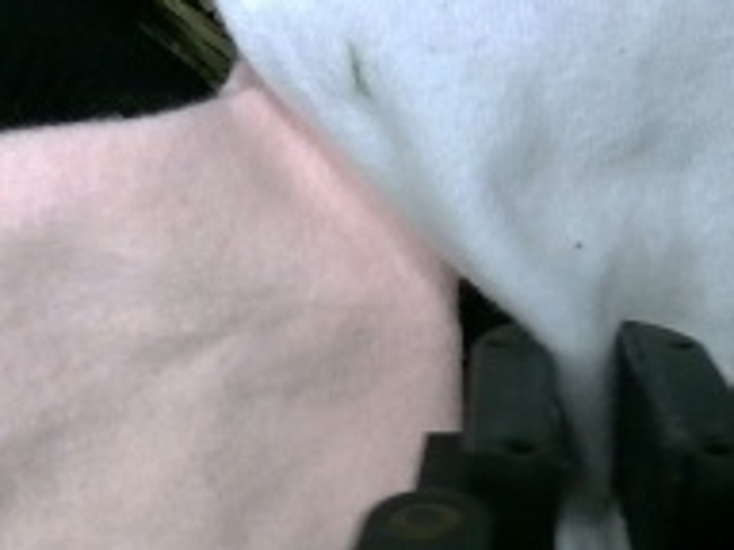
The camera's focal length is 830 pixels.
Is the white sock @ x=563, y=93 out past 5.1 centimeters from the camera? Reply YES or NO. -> YES
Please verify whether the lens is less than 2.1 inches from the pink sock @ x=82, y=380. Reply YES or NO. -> NO
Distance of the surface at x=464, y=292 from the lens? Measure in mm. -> 127 millimeters
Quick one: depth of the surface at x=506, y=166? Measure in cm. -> 8.1 centimeters
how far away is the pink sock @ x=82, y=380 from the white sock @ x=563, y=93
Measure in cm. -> 8.4 centimeters
